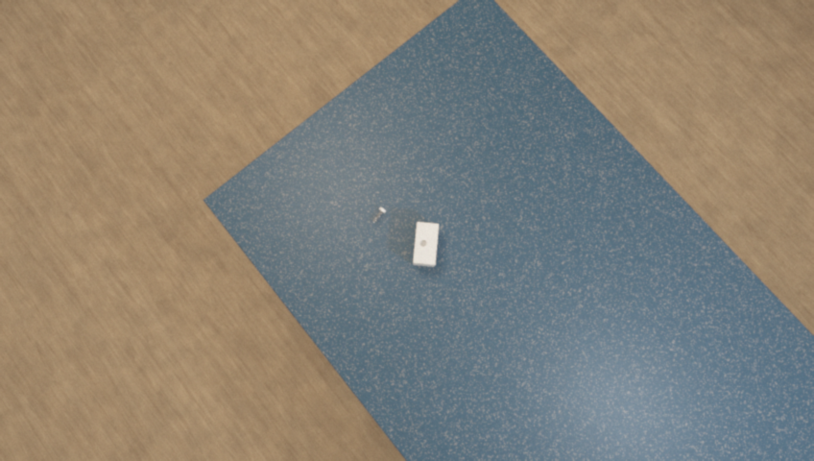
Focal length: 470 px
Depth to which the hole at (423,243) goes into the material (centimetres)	0.7 centimetres
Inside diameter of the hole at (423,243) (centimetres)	1.1 centimetres
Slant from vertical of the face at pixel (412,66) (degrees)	90 degrees
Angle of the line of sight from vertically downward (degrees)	9 degrees
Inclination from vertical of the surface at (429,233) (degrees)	90 degrees
